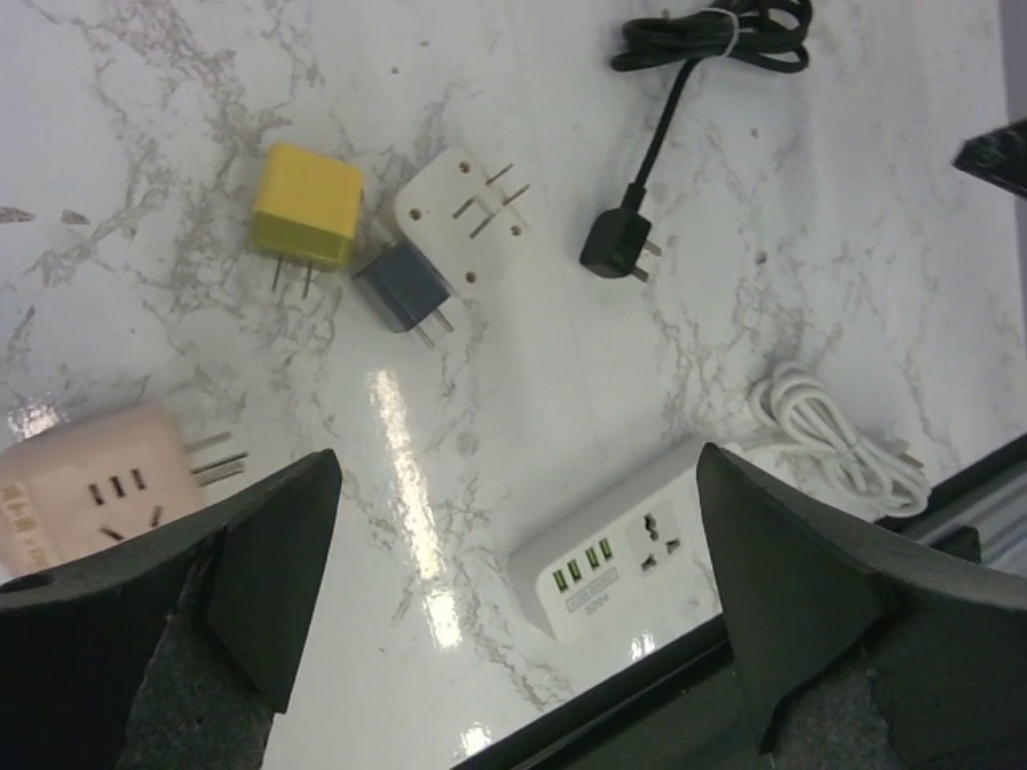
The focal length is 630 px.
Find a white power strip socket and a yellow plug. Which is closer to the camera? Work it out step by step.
White power strip socket: pixel (634, 554), depth ≈ 35.1 cm
Yellow plug: pixel (308, 210), depth ≈ 26.4 cm
Compare the depths: 26.4 < 35.1
Closer: yellow plug
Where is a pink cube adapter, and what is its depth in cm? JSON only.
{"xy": [97, 499], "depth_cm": 22.1}
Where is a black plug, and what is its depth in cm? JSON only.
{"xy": [613, 247], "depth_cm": 33.1}
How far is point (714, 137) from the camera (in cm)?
40.7
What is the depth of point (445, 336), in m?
0.324
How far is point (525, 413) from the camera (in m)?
0.348
